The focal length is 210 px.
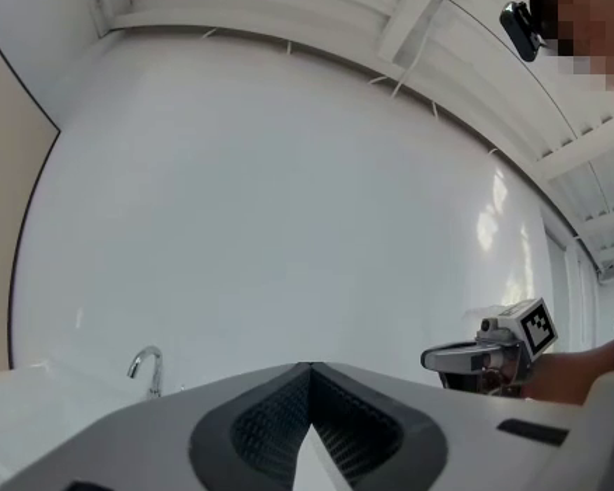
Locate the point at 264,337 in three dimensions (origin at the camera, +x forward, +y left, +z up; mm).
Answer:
(667, 145, -309)

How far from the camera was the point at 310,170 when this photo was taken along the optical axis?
0.91 meters

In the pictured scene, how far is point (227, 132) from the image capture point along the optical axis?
858 millimetres

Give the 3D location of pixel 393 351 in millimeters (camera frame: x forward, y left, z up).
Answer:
(765, -353, -429)

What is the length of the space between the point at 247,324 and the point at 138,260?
44.8 centimetres

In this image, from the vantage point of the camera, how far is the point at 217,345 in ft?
2.04

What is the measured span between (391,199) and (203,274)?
879mm

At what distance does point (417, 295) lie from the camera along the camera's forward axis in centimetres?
86.7

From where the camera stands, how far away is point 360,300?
31.20 inches

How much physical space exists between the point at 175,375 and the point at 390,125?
159.9cm

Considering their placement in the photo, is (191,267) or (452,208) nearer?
(191,267)

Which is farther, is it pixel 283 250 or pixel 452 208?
pixel 452 208

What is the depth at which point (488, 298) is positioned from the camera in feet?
3.27

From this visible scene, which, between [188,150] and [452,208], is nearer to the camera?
[188,150]

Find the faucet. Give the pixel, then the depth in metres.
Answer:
(154, 351), 0.556 metres

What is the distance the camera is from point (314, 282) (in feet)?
2.52

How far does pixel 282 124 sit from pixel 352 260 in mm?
716

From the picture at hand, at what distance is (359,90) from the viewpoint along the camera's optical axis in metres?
1.20
